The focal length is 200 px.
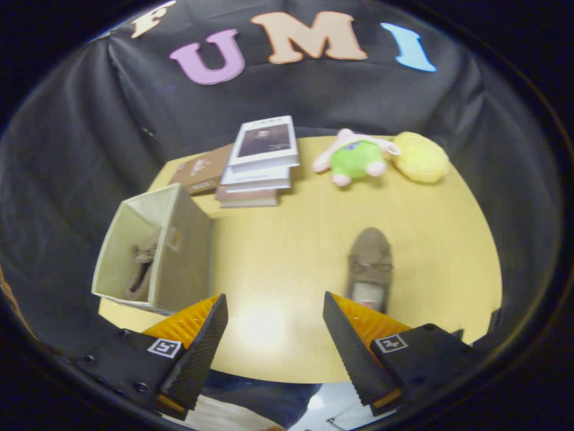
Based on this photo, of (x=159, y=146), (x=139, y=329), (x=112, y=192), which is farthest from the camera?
(x=159, y=146)

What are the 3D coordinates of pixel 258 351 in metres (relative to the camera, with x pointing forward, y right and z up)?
(0.273, -0.048, -0.284)

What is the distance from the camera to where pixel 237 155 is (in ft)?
1.615

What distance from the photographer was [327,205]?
47.4 cm

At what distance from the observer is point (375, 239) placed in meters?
0.325

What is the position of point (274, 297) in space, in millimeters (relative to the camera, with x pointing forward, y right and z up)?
(346, -23, -181)

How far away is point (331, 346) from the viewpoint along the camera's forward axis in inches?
10.37

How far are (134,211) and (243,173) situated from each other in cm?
32.0

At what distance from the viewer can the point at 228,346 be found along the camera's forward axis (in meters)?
0.284

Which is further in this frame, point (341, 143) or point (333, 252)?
point (341, 143)

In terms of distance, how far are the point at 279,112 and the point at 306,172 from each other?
420 millimetres

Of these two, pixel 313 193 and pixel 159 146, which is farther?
pixel 159 146

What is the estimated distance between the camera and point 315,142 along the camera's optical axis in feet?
2.214

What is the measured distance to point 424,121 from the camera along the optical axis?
1.845ft

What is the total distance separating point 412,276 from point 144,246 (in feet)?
2.052

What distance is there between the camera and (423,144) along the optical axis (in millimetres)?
411

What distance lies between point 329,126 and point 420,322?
0.846 metres

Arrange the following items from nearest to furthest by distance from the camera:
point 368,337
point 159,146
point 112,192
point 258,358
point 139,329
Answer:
1. point 368,337
2. point 258,358
3. point 139,329
4. point 112,192
5. point 159,146

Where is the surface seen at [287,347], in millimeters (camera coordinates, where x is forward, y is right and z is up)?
(274, 5, -268)

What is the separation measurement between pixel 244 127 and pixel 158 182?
49.6 cm

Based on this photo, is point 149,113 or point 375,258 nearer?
point 375,258

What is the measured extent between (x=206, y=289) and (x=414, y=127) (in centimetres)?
96.0

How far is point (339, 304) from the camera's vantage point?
11.7cm
